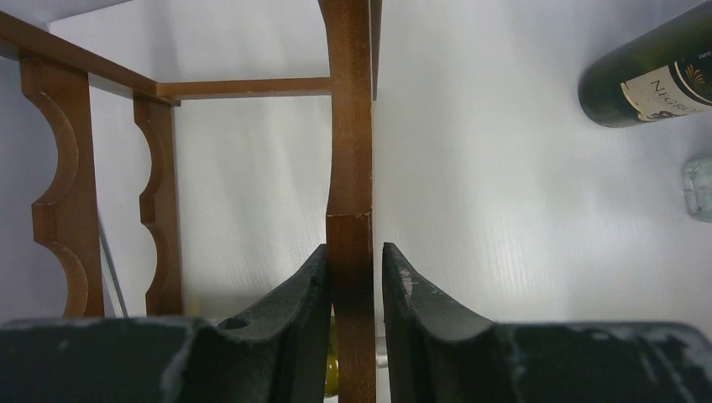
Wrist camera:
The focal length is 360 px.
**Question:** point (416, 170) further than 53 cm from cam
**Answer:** No

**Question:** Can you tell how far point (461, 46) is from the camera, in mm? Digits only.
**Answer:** 364

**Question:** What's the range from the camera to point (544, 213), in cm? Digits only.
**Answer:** 37.2

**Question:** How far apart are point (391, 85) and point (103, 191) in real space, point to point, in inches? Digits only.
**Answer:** 12.9

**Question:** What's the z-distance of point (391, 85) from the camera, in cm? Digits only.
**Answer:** 36.9

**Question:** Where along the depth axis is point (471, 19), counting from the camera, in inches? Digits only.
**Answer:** 14.3

